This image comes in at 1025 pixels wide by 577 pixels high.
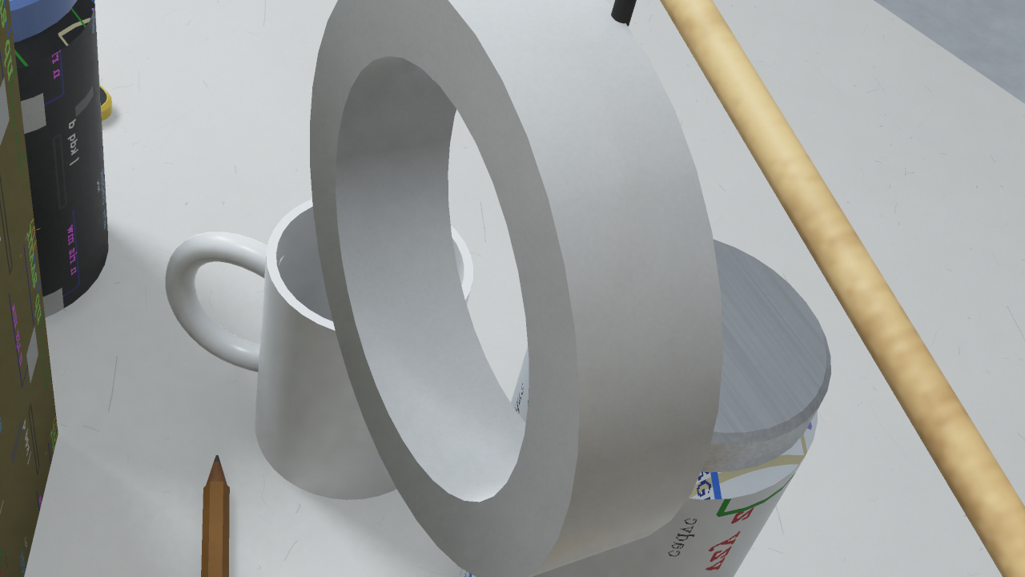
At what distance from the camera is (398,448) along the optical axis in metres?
0.236

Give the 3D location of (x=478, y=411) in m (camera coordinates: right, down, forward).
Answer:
(-0.007, 0.024, 0.241)

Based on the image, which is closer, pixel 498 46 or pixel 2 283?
pixel 498 46

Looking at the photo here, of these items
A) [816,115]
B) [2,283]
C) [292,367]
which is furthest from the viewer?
[816,115]

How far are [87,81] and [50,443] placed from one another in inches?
4.74

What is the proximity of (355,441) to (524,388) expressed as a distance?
100 millimetres

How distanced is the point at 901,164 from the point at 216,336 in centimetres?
36.9

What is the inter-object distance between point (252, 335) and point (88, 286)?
63 mm

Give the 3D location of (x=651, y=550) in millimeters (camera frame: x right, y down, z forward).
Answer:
(36, 67, 317)

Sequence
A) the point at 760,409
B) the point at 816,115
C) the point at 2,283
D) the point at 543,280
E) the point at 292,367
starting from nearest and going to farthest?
the point at 543,280 → the point at 760,409 → the point at 2,283 → the point at 292,367 → the point at 816,115

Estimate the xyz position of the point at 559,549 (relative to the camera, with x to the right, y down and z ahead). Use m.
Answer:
(0.007, 0.039, 0.186)

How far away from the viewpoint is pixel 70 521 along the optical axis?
403 mm

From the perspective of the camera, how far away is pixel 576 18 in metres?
0.180

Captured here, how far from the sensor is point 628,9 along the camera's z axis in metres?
0.180

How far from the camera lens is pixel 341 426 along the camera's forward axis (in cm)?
39.9

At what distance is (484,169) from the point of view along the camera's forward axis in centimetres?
56.5

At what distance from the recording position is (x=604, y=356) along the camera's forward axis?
167 millimetres

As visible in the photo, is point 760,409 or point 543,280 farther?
point 760,409

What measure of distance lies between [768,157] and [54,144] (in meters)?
0.309

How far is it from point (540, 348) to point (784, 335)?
0.158 metres

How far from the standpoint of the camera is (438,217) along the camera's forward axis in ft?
0.823

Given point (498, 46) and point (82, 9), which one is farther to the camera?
point (82, 9)

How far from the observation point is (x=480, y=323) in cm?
49.8
